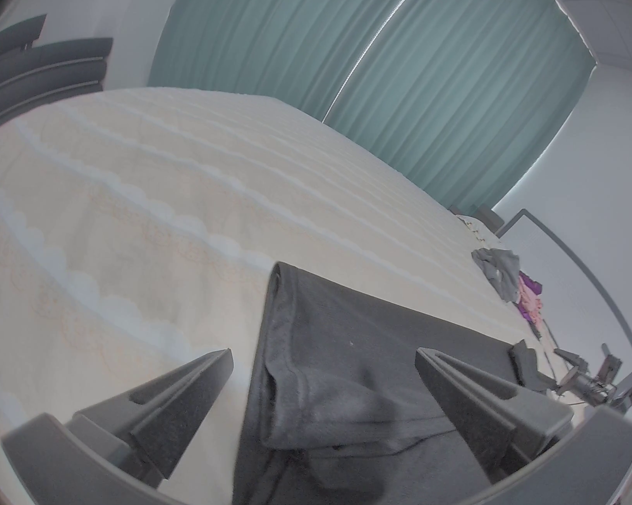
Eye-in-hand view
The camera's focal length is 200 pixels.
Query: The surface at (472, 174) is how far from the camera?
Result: 54.3 in
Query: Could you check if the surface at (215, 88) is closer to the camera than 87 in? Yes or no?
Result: Yes
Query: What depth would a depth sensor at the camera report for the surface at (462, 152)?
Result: 50.5 in
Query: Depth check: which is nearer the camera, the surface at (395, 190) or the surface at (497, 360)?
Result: The surface at (497, 360)
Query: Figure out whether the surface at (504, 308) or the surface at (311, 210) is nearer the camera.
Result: The surface at (311, 210)
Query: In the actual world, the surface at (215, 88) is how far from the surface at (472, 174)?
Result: 87.3 in
